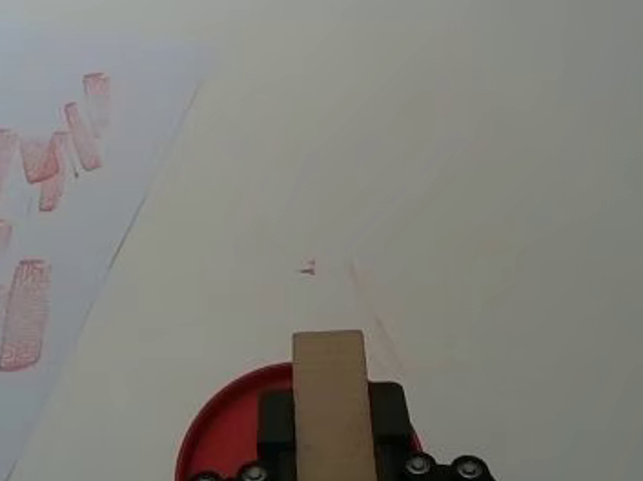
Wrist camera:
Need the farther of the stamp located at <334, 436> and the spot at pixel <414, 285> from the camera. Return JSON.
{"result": "spot at pixel <414, 285>"}
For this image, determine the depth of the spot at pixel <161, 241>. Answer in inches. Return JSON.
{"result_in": 10.1}
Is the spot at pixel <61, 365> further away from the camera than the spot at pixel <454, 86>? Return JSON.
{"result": false}
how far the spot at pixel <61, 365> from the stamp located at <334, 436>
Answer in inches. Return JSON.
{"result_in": 4.1}
